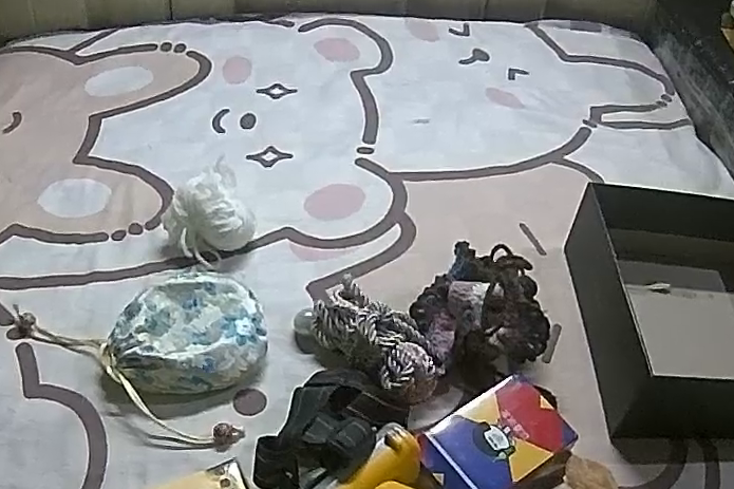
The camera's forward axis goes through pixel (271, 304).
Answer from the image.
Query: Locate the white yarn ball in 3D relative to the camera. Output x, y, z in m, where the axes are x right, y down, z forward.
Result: -0.041, -0.094, 0.555
